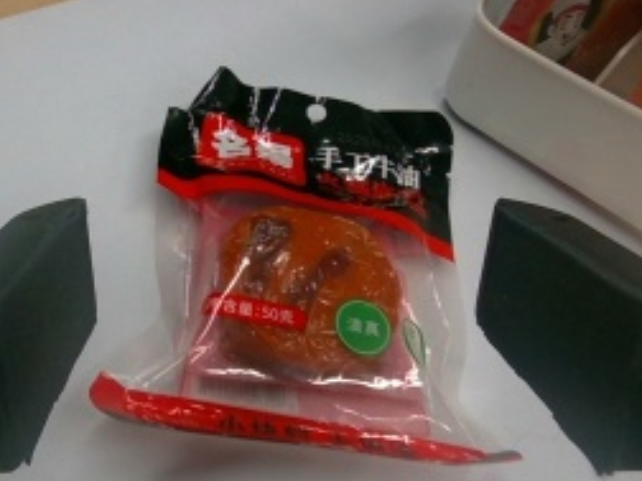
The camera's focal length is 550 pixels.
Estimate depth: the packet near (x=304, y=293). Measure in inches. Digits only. 6.4
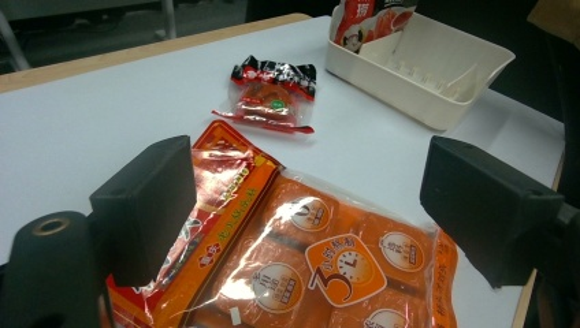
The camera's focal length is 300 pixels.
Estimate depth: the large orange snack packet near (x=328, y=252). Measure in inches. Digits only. 8.8
